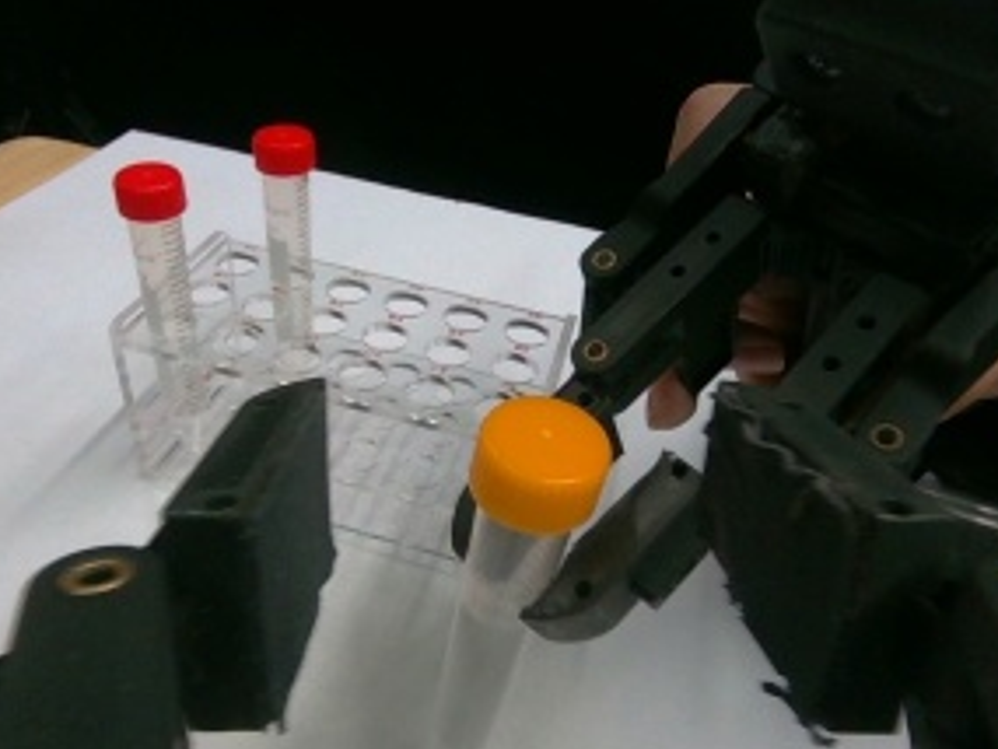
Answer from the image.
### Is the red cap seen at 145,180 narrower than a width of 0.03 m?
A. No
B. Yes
B.

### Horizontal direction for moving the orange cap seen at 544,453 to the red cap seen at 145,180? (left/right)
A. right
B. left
B.

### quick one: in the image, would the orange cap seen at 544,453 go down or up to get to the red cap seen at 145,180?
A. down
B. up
B.

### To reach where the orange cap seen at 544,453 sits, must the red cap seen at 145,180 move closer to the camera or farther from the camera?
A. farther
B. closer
B.

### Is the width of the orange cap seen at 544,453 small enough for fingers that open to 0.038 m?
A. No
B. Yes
B.

